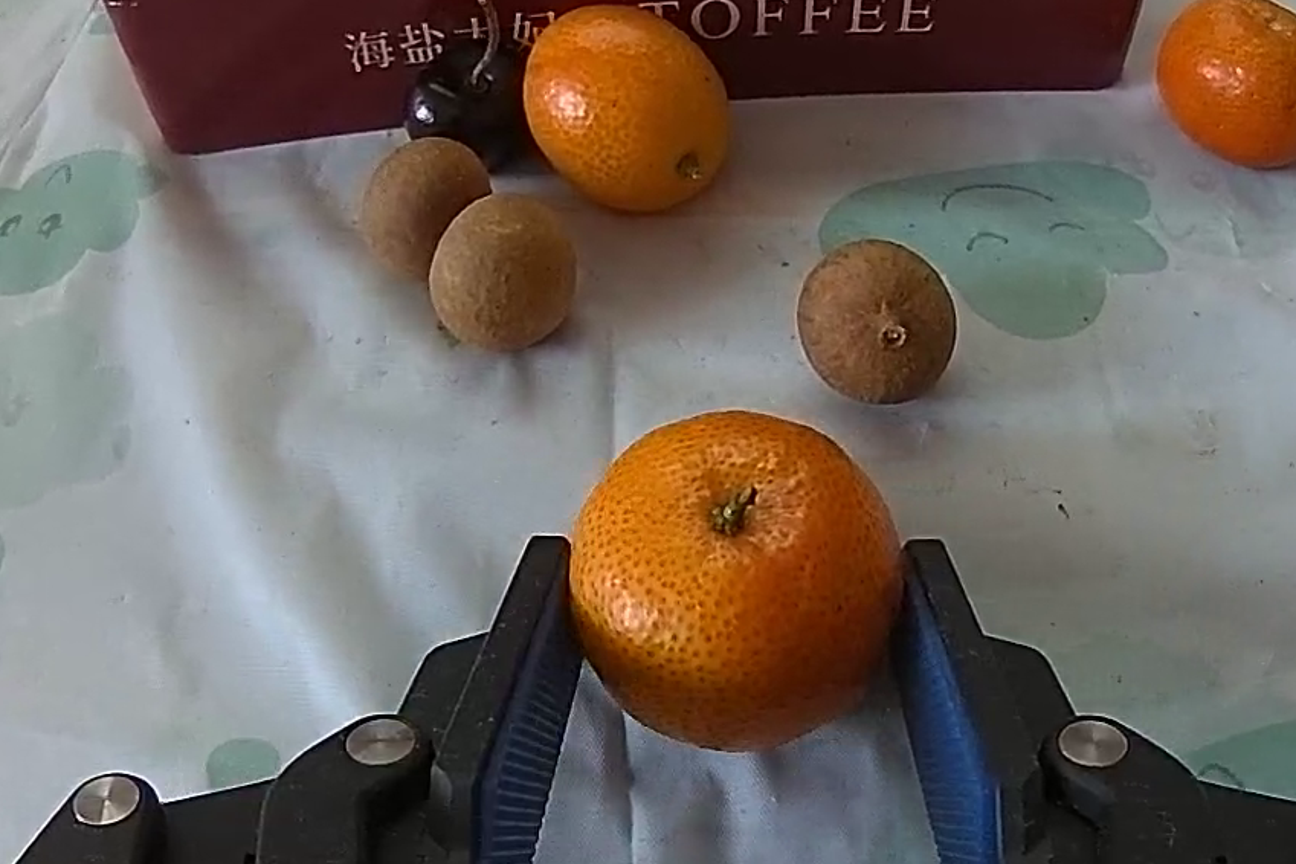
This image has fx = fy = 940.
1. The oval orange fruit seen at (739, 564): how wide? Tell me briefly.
About 1.5 in, judging by the image.
